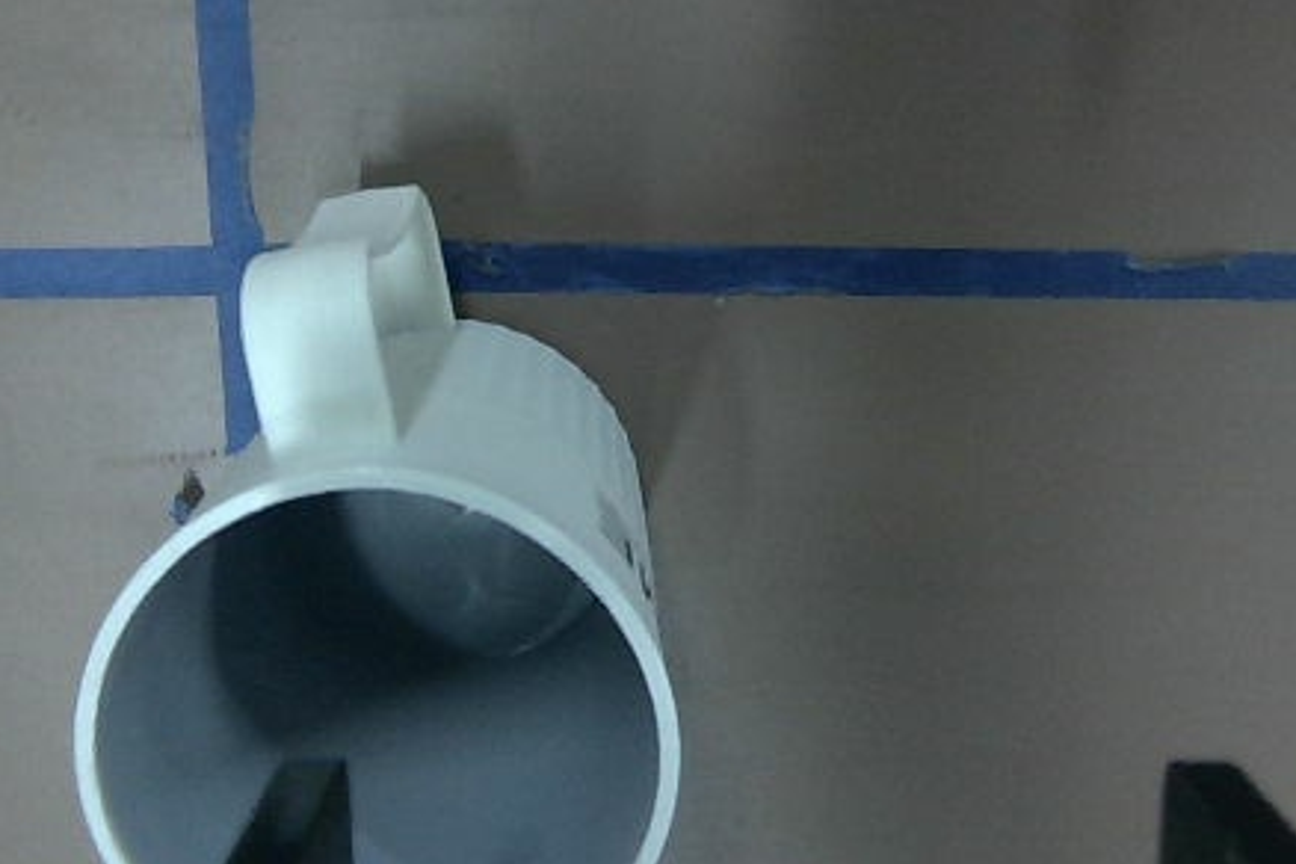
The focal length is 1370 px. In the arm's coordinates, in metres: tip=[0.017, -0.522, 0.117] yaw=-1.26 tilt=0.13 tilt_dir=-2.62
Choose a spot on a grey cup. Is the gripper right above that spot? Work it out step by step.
Grey cup: pixel (395, 714)
Spot straight below the gripper: (687, 463)
Offset right in the picture ≈ -0.057 m
Offset up in the picture ≈ -0.043 m
Picture right, in the arm's axes = (cos(yaw), sin(yaw)) = (cos(-1.26), sin(-1.26)) = (0.306, -0.952)
Picture up, in the arm's axes = (-sin(yaw), cos(yaw)) = (0.952, 0.306)
Move = offset right * picture right + offset up * picture up = -0.057 * (0.306, -0.952) + (-0.043) * (0.952, 0.306) = (-0.058, 0.041) m
Goal = tip + move = (0.017, -0.522) + (-0.058, 0.041) = (-0.041, -0.481) m
Distance to move = sqrt((-0.058)^2 + 0.041^2) = 0.071 m
Lined up (within 0.02 m)? 0.071 >= 0.02, so no
